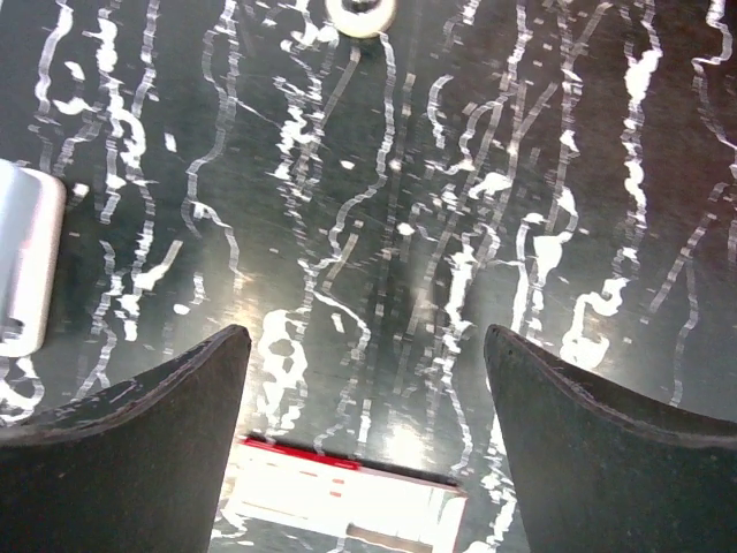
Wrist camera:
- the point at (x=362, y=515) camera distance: 25.2 cm.
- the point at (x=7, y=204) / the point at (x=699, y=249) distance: 38.1 cm.
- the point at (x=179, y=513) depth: 9.6 cm.
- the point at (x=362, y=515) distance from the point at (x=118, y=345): 17.1 cm.
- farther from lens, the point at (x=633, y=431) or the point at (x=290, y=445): The point at (x=290, y=445).
